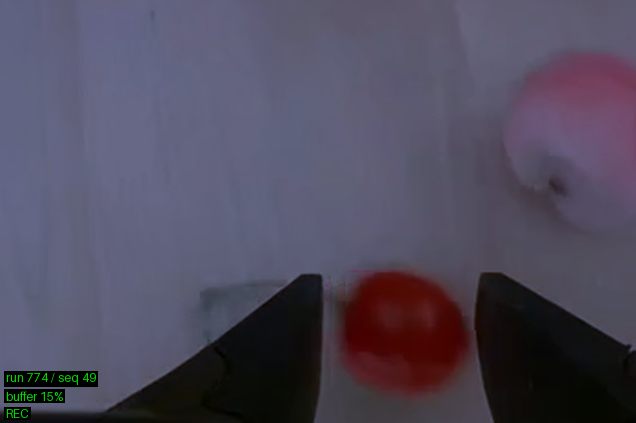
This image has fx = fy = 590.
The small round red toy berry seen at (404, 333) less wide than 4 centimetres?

yes

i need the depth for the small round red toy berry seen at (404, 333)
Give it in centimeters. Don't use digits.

ten centimetres

